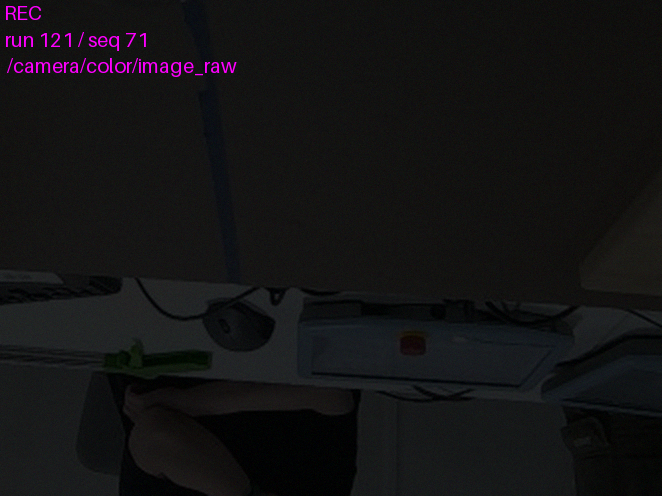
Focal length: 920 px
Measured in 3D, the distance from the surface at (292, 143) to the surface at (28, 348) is 0.899 m.
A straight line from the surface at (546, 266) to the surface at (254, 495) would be 1.029 m long.
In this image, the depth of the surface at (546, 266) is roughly 0.635 m.
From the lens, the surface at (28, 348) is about 1.272 m away.
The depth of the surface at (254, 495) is 1.542 m.
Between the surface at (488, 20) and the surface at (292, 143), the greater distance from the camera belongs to the surface at (292, 143).
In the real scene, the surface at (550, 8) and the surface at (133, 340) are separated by 0.912 m, point to point.
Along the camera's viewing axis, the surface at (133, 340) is 1.199 m out.
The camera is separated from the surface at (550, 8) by 0.386 m.
